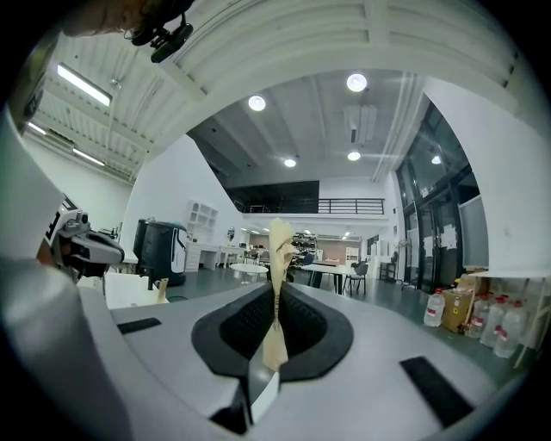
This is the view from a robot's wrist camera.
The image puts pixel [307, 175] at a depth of 7.11 meters.
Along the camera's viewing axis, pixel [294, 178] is 7.39 meters out.
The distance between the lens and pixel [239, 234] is 5.70 meters.
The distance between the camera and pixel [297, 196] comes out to 8.60 meters.
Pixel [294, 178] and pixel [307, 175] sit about 0.82 meters from each other.
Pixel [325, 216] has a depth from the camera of 6.11 meters.
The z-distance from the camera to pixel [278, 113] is 4.58 meters.
